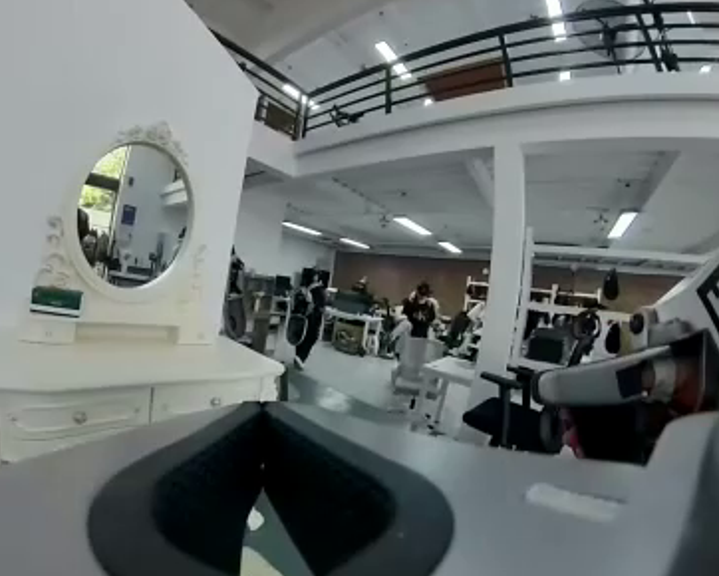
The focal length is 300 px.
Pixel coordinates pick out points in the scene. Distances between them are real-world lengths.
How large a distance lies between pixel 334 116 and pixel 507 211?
2445mm

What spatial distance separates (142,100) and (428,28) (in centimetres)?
556.1

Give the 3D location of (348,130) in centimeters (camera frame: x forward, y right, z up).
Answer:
(300.0, -4.2, 167.2)

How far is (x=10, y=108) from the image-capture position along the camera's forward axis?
1.305 ft

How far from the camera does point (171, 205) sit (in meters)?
0.96

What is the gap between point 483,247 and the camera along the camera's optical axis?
554.6 centimetres

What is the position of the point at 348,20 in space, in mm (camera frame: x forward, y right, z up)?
(3284, 121, 3594)

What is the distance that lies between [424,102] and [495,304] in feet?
6.90

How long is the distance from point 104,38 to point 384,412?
10.557ft

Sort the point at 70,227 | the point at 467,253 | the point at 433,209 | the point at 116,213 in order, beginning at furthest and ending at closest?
the point at 467,253 → the point at 433,209 → the point at 116,213 → the point at 70,227

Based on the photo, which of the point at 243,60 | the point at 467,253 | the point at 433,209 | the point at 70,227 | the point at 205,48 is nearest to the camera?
the point at 70,227

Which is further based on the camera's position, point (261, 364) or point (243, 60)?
point (243, 60)

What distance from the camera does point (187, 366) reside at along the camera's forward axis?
0.79m

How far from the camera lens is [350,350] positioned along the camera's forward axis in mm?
5799

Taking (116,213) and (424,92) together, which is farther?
(424,92)

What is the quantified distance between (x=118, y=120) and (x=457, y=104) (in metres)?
2.56

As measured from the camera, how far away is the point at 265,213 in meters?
4.47

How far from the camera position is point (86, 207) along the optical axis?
0.69 metres

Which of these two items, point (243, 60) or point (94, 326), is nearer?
point (94, 326)

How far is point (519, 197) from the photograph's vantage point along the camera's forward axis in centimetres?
222.2

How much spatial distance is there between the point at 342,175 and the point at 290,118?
3.661ft

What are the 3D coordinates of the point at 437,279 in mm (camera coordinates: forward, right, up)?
(5858, 1475, 159)

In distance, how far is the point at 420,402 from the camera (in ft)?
9.81
